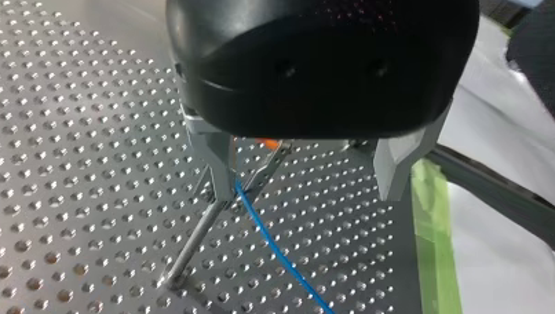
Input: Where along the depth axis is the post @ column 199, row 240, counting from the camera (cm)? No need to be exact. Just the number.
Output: 26
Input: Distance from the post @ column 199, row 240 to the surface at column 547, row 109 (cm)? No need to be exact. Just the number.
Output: 91
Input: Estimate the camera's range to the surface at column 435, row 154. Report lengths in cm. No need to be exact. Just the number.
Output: 58
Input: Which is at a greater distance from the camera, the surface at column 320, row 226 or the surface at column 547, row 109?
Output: surface at column 547, row 109
